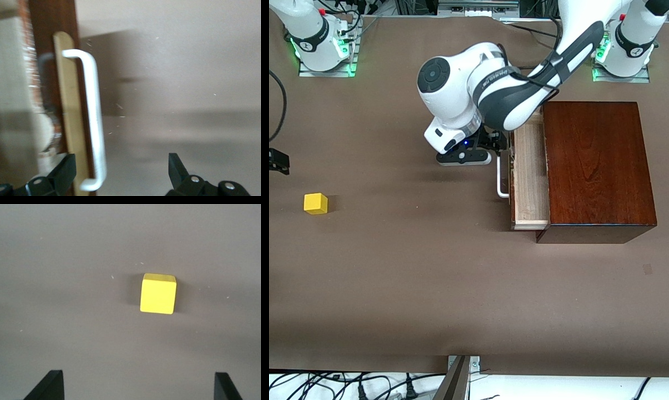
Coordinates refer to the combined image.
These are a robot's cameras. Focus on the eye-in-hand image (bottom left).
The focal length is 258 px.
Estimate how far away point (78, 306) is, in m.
0.44
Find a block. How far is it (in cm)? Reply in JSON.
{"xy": [158, 293], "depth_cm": 37.5}
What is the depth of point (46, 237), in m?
0.41
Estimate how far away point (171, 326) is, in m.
0.44
